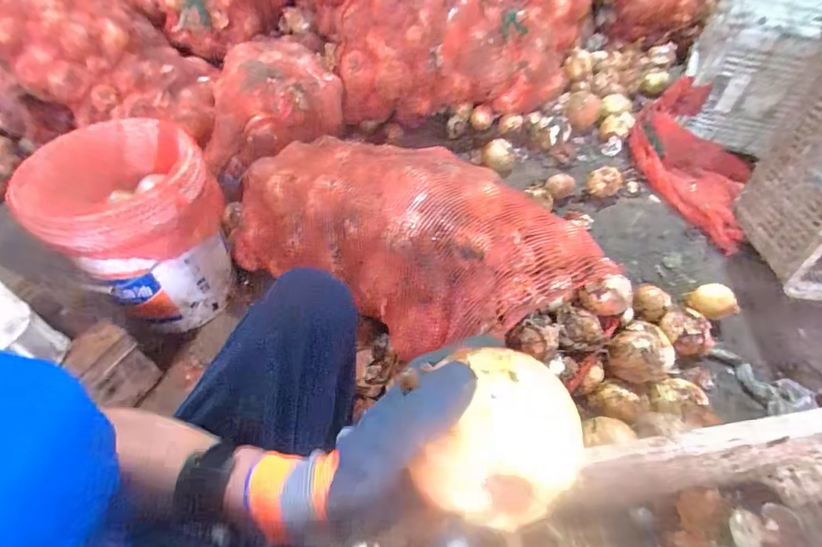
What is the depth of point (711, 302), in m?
0.829
